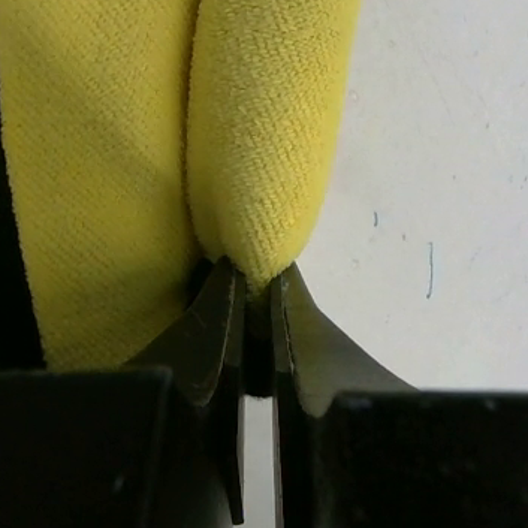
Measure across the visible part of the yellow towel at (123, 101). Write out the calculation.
Real span ≈ 7.1 cm
Opposite edges: (0, 101), (340, 101)
Span in the image = 340 − 0 = 340 px
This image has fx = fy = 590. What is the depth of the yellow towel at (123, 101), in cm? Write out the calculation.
Distance from the camera = focal length × real span / span in the image = 590 × 7.1 / 340 = 12.3 cm
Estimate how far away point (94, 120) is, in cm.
12.2
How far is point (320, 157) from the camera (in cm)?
13.0
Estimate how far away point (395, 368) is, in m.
0.236
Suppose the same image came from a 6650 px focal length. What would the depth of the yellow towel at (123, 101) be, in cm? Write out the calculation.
Distance from the camera = focal length × real span / span in the image = 6650 × 7.1 / 340 = 138.9 cm
